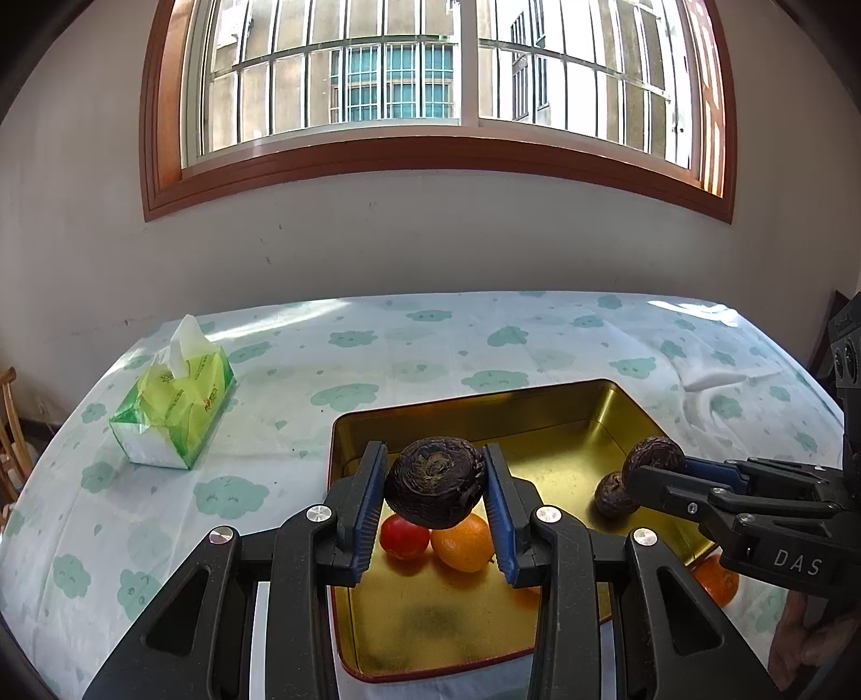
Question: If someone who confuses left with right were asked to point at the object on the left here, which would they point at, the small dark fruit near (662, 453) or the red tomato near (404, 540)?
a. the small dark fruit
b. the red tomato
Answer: a

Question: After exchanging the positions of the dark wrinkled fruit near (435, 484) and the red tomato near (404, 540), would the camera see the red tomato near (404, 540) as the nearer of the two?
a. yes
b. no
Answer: a

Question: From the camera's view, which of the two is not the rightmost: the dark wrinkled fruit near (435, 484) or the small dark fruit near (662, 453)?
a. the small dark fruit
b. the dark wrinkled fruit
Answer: b

